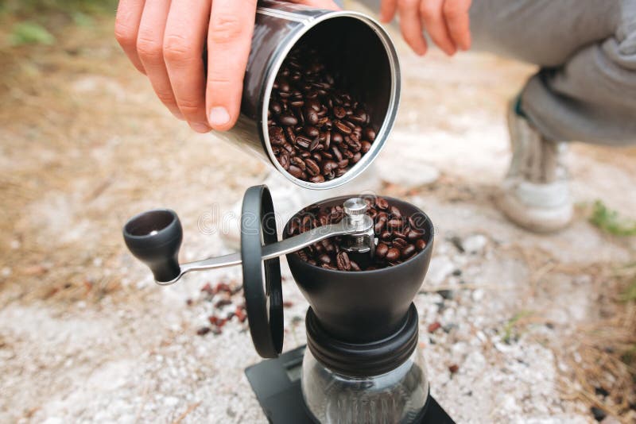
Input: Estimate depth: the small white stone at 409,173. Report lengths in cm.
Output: 83
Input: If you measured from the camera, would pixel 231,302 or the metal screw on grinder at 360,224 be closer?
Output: metal screw on grinder at 360,224
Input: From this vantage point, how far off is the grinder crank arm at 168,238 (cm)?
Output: 39
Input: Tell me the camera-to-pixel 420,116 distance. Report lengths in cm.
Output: 106
